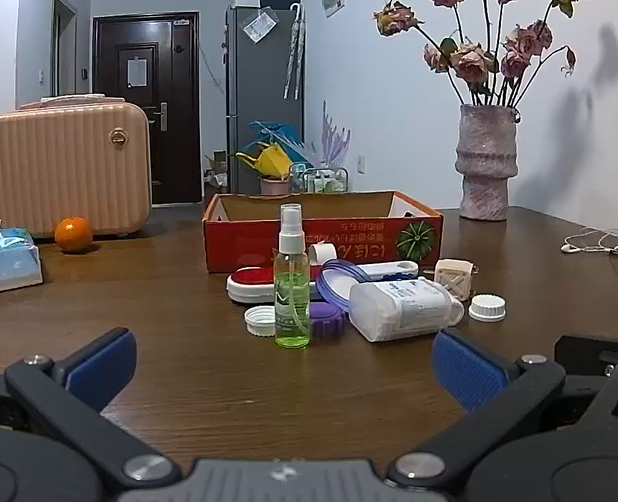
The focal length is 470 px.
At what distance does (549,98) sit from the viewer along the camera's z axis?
0.96m

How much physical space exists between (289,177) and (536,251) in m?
2.15

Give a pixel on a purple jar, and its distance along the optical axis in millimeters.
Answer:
[327, 319], 442 millimeters

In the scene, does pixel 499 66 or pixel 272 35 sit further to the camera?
pixel 272 35

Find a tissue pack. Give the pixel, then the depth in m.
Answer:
[1, 259], 0.504 m

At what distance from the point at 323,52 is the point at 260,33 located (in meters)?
0.67

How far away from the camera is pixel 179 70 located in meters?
4.61

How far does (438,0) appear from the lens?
0.73 metres

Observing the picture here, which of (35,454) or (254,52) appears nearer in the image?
(35,454)

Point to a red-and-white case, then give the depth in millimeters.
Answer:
(249, 284), 505 millimeters

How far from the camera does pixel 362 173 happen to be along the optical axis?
228.3 cm

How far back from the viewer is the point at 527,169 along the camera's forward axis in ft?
3.54

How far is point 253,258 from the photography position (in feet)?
2.02

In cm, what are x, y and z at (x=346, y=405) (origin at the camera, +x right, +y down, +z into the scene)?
(2.8, 11.5, 33.3)

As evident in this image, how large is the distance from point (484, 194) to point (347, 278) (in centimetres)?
52.6

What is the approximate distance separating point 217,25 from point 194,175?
1.68 m

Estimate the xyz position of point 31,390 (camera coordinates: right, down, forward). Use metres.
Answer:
(-0.052, 0.027, 0.074)

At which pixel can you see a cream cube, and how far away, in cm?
(456, 278), 51.8 cm

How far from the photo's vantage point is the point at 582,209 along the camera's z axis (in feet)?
2.96

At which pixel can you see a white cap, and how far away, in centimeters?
[487,307], 46.5 centimeters

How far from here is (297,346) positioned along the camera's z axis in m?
0.42

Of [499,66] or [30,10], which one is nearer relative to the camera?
[499,66]

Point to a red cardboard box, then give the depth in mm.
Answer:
(323,233), 616 mm
